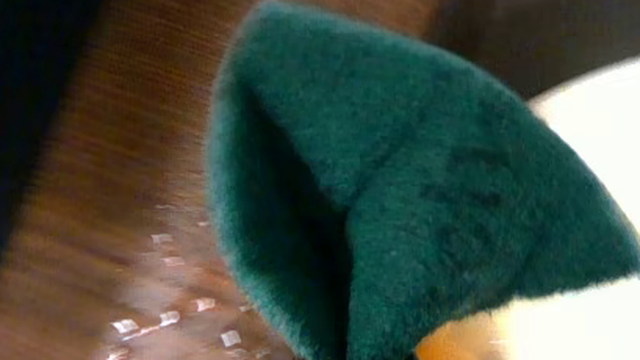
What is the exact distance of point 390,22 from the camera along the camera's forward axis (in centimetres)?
13.3

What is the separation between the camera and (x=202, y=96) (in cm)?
14.4

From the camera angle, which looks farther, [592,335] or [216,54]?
[216,54]

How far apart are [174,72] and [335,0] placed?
0.050 metres

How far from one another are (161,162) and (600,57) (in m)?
0.120

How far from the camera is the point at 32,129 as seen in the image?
15.5 centimetres

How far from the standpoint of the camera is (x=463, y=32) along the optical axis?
0.424 ft

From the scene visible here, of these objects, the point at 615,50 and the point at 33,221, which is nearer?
the point at 615,50

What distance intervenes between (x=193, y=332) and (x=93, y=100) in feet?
0.236

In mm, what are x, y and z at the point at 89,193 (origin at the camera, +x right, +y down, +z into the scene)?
(-65, 4, 151)

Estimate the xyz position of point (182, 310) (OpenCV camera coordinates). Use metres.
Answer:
(-0.037, 0.036, 0.143)

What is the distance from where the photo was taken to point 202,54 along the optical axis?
14.5 centimetres

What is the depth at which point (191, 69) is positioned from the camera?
0.145m

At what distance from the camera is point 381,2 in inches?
5.28

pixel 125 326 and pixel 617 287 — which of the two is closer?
pixel 617 287

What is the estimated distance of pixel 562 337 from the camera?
0.120m

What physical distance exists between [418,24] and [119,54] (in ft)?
0.281
